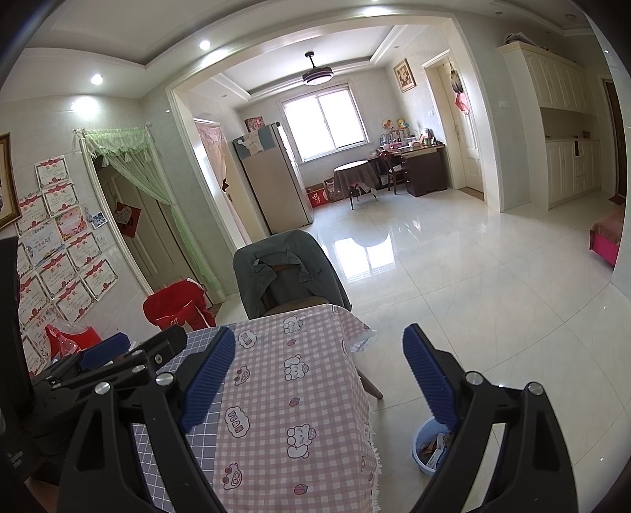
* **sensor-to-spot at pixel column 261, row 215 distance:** 383 centimetres
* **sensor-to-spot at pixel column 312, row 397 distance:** 47 centimetres
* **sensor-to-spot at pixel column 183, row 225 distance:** 219 centimetres
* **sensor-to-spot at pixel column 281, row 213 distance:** 387 centimetres
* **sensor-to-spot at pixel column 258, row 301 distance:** 138 centimetres
